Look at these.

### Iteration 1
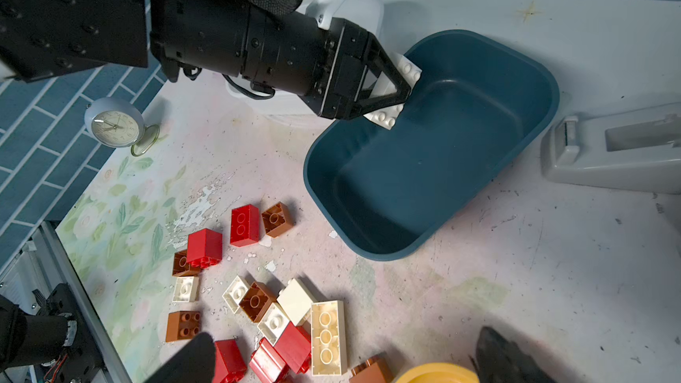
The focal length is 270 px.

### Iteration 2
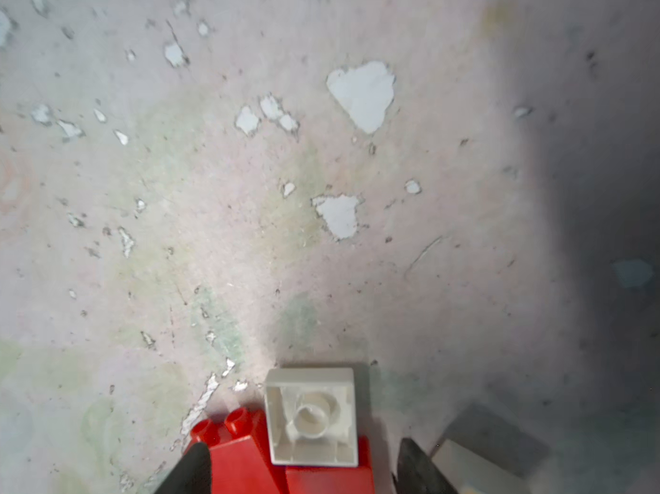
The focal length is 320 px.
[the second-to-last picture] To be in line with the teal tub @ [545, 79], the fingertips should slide 19.2 cm right.
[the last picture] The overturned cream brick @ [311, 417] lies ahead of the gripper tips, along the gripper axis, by 2.1 cm.
